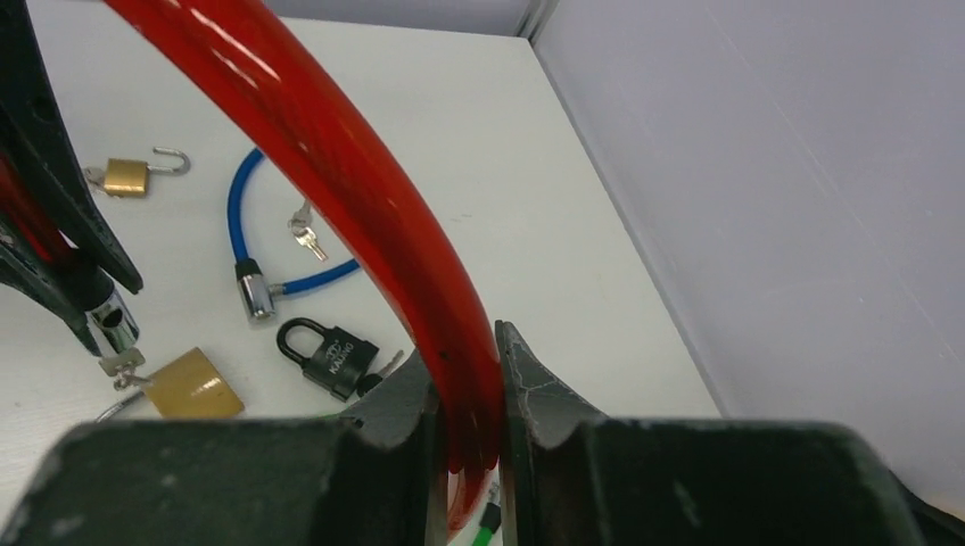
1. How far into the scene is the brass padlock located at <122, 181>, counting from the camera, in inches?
17.9
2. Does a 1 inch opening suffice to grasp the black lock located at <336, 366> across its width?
Nope.
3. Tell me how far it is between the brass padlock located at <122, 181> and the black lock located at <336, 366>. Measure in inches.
10.5
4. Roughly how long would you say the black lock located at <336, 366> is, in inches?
3.5
